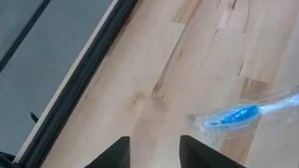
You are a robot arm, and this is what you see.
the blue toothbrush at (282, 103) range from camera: 14 centimeters.
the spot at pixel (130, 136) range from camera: 28 centimeters.
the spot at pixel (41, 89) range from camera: 151 centimeters.
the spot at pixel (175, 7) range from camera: 37 centimeters.
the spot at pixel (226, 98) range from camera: 28 centimeters.
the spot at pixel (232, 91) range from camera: 28 centimeters.
